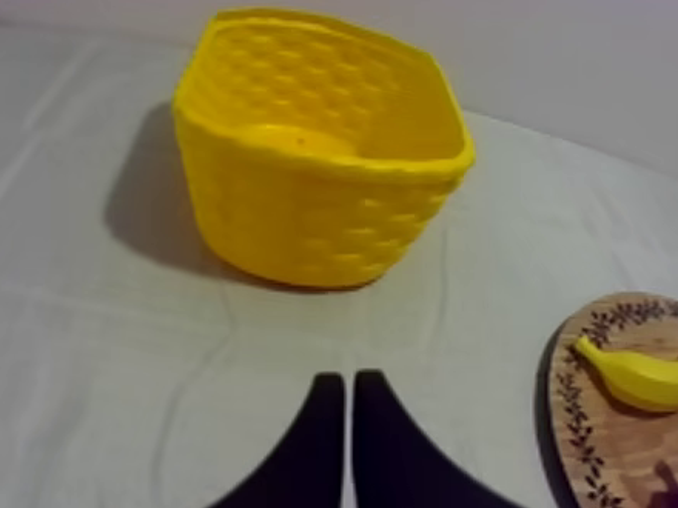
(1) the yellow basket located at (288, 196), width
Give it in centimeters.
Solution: 17.6 centimeters
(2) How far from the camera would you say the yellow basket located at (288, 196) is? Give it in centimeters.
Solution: 33.3 centimeters
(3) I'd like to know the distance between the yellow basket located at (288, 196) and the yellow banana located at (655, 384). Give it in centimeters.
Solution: 28.2 centimeters
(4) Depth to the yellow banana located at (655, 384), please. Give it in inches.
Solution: 14.7 inches
